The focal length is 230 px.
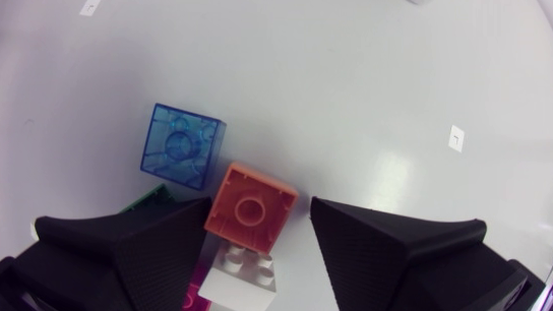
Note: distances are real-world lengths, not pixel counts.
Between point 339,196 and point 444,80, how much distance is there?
0.11 metres

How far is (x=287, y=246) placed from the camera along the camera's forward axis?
0.397ft

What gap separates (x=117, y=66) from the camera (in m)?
0.11

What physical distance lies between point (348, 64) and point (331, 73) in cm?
1.2

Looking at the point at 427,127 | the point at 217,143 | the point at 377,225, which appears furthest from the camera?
the point at 427,127

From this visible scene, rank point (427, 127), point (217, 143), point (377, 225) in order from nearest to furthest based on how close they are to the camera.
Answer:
point (377, 225)
point (217, 143)
point (427, 127)

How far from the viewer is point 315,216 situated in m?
0.11

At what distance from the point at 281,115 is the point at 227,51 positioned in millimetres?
45

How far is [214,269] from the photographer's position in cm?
8.7

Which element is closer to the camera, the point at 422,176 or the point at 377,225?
the point at 377,225

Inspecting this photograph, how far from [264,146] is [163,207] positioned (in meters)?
0.06

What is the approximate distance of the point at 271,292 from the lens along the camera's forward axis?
0.09m

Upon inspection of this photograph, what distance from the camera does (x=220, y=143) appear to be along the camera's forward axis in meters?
0.11

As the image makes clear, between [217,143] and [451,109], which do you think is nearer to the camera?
[217,143]

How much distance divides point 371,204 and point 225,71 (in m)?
0.11

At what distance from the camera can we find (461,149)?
12.5cm

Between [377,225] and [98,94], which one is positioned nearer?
[377,225]

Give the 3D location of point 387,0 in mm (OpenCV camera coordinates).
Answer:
(76, -101, 116)

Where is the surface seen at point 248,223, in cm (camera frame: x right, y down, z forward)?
(-1.2, 2.9, 9.7)

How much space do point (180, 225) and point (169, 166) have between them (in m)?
0.03

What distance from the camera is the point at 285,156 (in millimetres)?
118

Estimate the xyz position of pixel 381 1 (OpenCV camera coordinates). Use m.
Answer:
(0.071, -0.099, 0.115)

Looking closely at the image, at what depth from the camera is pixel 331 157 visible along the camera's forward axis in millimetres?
119
